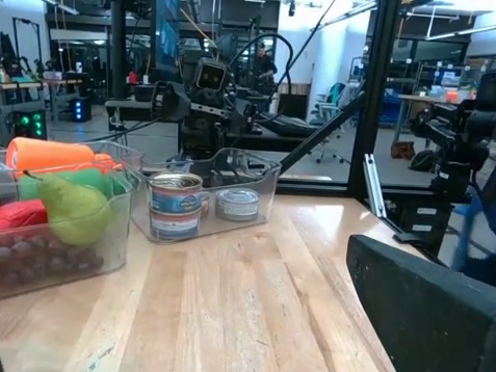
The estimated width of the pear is 7 centimetres.
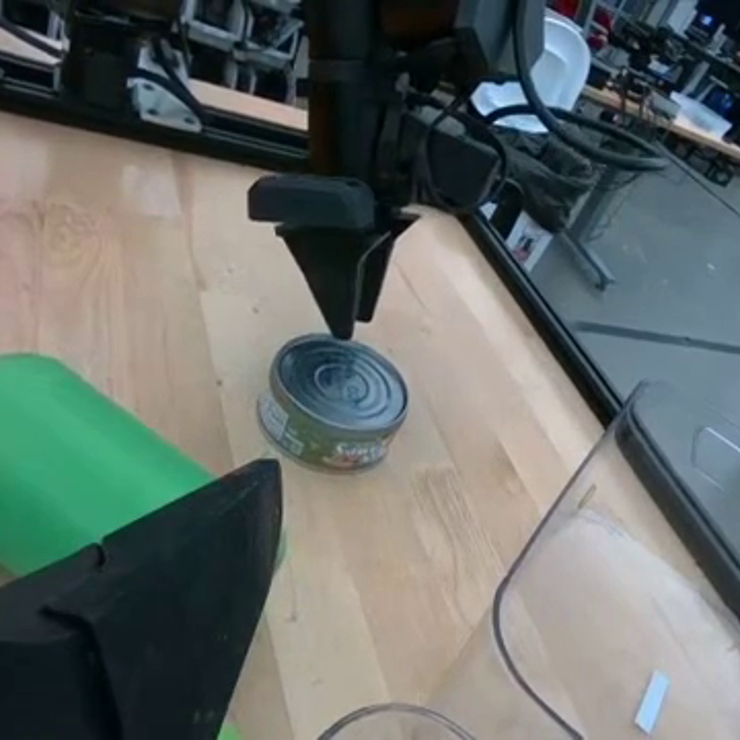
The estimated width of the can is 8 centimetres.
